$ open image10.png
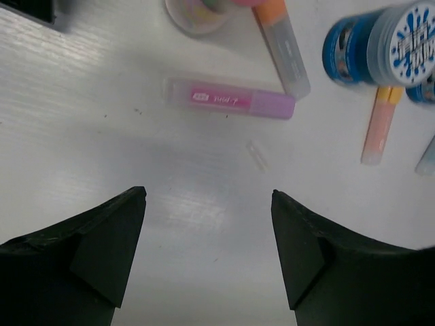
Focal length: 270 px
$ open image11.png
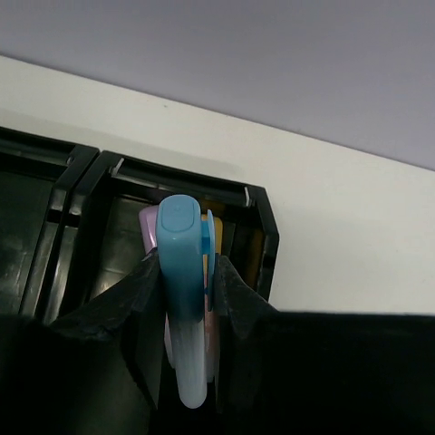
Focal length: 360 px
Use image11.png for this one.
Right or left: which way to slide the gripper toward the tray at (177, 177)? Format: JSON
{"value": "left"}
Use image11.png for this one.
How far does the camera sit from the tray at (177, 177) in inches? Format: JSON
{"value_in": 9.7}
